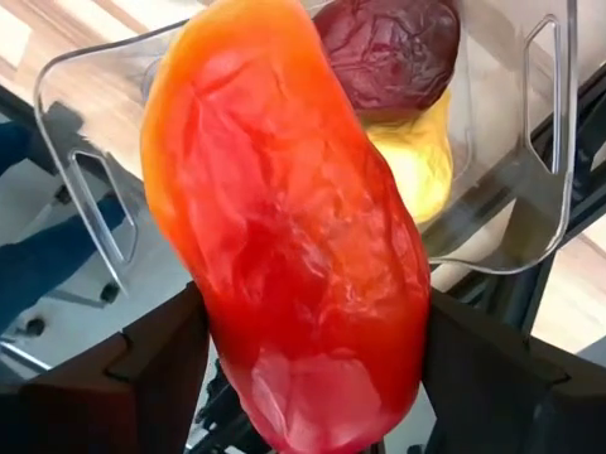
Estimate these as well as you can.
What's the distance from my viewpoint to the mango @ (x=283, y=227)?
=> 8.1 centimetres.
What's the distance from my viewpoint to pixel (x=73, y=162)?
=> 22.2 centimetres.
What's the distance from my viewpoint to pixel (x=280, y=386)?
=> 8.8 centimetres.
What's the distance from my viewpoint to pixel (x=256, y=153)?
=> 8.0 centimetres.
